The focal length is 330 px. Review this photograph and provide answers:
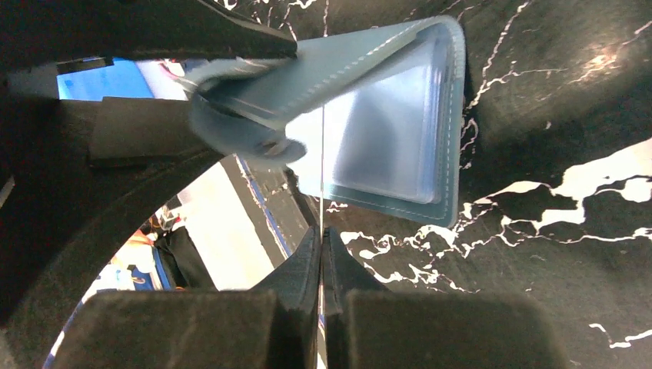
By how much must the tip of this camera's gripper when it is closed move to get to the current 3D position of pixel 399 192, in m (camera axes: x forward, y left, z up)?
(0.010, -0.037, 0.017)

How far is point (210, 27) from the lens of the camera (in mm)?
88

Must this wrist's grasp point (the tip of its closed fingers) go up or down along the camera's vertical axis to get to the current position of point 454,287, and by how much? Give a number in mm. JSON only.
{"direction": "down", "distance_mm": 33}

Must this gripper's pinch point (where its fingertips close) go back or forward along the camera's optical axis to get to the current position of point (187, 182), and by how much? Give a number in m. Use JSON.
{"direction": "back", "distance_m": 0.044}

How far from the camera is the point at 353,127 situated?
174mm

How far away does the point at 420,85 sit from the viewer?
13.6 cm

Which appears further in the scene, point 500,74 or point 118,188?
point 500,74

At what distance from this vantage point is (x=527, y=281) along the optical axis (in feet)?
0.458

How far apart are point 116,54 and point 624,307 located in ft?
0.553

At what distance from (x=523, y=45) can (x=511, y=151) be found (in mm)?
37

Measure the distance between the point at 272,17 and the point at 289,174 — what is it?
0.120 m

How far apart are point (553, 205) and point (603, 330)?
0.168 ft

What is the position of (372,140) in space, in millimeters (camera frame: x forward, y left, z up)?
(165, -23, 24)

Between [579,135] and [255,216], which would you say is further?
[255,216]

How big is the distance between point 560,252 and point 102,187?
15.2cm

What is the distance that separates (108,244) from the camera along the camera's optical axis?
8.1 cm

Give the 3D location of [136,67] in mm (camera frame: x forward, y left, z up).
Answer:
(530, 305, 194)

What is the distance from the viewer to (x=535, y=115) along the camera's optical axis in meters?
0.113

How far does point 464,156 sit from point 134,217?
0.123 m

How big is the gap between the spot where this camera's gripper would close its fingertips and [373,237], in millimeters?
74

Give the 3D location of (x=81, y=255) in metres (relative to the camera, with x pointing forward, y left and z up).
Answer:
(0.072, 0.054, -0.015)

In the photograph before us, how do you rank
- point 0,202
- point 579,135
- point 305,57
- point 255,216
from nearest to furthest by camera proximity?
point 0,202 → point 579,135 → point 305,57 → point 255,216

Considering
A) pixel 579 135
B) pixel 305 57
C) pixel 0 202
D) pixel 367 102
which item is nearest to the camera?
pixel 0 202

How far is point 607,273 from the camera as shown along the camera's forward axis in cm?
11.5

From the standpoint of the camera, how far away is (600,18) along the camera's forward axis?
91 millimetres

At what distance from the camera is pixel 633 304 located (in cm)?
11.2
